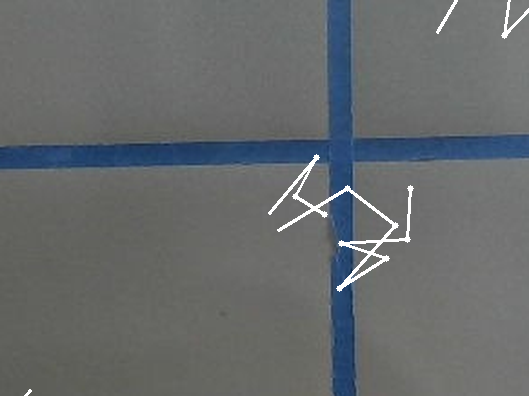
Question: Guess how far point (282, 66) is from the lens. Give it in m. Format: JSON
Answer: {"answer_m": 0.366}

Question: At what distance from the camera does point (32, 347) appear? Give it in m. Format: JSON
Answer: {"answer_m": 0.360}

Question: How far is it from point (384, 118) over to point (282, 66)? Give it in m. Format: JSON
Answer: {"answer_m": 0.049}

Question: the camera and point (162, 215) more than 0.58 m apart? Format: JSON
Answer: {"answer": false}

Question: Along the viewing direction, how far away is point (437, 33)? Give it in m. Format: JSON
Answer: {"answer_m": 0.365}

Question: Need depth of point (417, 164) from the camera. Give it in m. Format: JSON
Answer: {"answer_m": 0.362}

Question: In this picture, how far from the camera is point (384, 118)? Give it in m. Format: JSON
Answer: {"answer_m": 0.363}

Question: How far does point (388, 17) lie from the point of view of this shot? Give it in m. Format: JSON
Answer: {"answer_m": 0.366}

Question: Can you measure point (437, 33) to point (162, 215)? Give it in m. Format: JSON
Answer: {"answer_m": 0.141}

